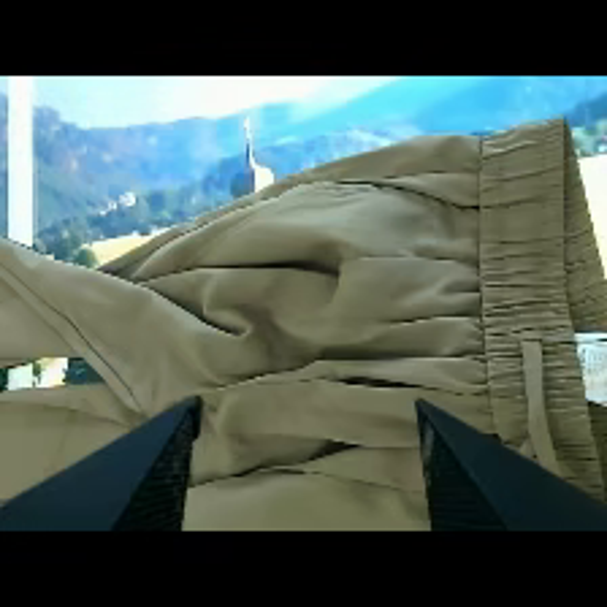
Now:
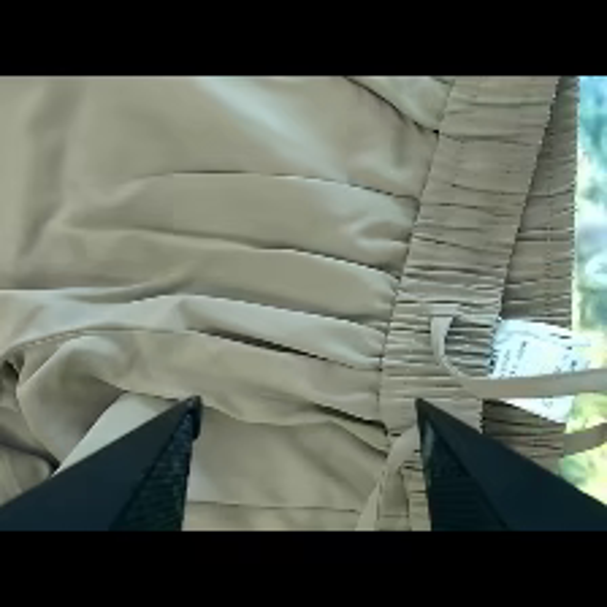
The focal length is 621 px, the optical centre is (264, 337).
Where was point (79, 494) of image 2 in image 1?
on the gripper
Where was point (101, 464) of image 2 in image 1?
on the gripper
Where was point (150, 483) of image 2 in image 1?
on the gripper
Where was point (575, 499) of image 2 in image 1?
on the gripper
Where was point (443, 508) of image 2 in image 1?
on the gripper
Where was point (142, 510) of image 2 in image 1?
on the gripper
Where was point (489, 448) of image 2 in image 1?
on the gripper
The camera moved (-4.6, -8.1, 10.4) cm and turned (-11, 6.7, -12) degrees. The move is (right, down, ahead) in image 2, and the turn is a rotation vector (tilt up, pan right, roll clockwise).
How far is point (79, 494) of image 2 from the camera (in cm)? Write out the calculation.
In image 1: it moves with the camera, so can't triangulate
Depth ≈ 11.3 cm
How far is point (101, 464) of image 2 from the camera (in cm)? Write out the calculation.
In image 1: it moves with the camera, so can't triangulate
Depth ≈ 12.7 cm
